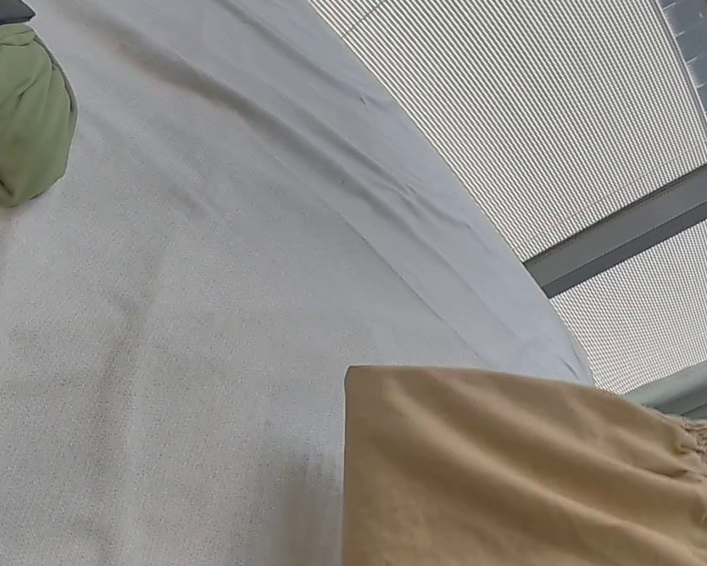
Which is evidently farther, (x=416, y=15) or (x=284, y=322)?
(x=416, y=15)

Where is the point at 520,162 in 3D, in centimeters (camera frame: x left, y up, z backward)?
(-49.1, 37.5, -127.2)

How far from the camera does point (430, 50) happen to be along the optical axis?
1115 millimetres

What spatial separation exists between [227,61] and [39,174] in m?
0.334

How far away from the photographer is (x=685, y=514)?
16.4 centimetres

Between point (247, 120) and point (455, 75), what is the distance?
86.5cm

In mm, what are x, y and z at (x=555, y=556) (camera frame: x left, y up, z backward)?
(-91, -121, -160)

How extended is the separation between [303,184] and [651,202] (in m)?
1.262

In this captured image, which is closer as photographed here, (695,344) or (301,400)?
(301,400)

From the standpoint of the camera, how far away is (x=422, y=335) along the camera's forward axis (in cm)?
53.9

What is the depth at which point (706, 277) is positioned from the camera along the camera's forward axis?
126.0 cm

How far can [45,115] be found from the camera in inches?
9.56

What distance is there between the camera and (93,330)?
0.801 feet

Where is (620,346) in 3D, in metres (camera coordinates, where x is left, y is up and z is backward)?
(-1.024, -0.215, -1.493)

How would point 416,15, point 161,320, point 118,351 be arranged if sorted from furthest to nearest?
point 416,15 → point 161,320 → point 118,351

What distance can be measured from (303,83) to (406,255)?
0.305 meters

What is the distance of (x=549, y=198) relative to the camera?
1331mm

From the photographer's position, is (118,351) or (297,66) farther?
(297,66)

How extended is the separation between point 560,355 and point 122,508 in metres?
1.151

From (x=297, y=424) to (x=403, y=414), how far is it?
5.01 inches

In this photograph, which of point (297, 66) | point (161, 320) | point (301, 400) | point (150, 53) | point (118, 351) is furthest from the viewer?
point (297, 66)

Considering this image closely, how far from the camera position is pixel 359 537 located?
0.593 ft

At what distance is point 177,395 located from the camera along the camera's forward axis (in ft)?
0.861
